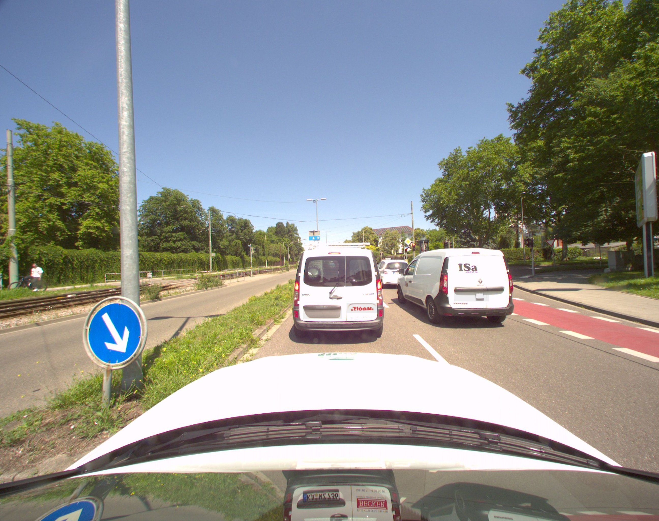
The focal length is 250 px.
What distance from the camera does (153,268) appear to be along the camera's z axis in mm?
29350

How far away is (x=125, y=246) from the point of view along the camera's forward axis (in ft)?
83.7

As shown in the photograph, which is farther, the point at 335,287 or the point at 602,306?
the point at 602,306

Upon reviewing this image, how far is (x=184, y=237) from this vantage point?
41.5 m

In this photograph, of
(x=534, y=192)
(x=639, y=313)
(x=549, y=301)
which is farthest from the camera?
(x=534, y=192)

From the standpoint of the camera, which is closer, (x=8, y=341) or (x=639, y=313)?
(x=8, y=341)

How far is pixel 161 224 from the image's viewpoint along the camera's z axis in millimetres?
42910

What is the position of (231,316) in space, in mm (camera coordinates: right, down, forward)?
(-2531, 1398, 6116)

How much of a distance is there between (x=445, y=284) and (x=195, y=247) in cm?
5266

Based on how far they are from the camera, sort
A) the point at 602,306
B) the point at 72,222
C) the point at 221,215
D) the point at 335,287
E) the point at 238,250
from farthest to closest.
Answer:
the point at 238,250 → the point at 221,215 → the point at 72,222 → the point at 602,306 → the point at 335,287

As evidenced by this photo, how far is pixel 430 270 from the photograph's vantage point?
6.11 m

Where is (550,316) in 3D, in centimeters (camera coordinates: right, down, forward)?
(555, 145, 632)

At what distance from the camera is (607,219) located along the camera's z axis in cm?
1534

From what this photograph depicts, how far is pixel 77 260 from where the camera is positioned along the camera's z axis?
20646 millimetres

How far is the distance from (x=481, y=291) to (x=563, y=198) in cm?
2092

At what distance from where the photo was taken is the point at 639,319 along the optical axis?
5772 mm

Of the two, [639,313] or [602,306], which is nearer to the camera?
[639,313]

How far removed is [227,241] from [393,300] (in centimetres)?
5238

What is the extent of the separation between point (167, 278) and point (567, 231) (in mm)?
39383

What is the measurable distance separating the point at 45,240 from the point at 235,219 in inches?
1817

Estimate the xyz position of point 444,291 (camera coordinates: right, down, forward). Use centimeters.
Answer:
(241, 71, 540)

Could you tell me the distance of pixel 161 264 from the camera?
30.6 m

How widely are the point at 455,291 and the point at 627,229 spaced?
919 inches
